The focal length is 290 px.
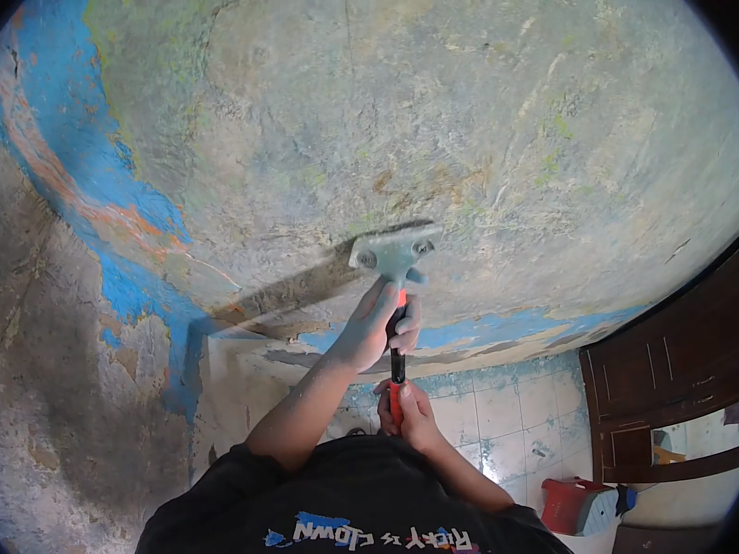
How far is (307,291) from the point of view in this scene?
0.42 meters

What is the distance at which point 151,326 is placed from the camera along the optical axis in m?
0.38

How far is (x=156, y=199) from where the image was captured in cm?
20.9

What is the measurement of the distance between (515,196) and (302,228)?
22.7 centimetres

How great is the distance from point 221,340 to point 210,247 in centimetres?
42.9

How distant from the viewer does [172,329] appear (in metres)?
0.45

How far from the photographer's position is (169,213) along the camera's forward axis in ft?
0.75

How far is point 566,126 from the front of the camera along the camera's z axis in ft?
0.58

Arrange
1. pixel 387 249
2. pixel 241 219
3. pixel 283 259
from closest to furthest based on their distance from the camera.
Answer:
1. pixel 241 219
2. pixel 387 249
3. pixel 283 259

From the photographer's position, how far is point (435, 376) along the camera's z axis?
151.3 cm

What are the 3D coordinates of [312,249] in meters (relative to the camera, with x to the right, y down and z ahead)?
(-0.066, -0.032, 0.323)

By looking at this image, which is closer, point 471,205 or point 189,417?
point 471,205

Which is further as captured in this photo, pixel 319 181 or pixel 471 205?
pixel 471 205

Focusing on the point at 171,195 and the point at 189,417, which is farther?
the point at 189,417

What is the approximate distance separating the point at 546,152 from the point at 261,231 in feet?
0.97

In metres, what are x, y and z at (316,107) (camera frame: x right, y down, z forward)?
(-0.035, -0.117, 0.168)

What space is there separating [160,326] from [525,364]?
1.89 metres

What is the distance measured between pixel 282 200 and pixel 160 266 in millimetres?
226

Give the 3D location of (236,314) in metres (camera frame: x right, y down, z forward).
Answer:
(-0.248, 0.069, 0.488)

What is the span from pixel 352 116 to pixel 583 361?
7.307 ft

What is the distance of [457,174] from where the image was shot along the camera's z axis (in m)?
0.23

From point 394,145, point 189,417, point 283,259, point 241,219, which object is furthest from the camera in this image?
point 189,417

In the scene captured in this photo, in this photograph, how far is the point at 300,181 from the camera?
0.746ft
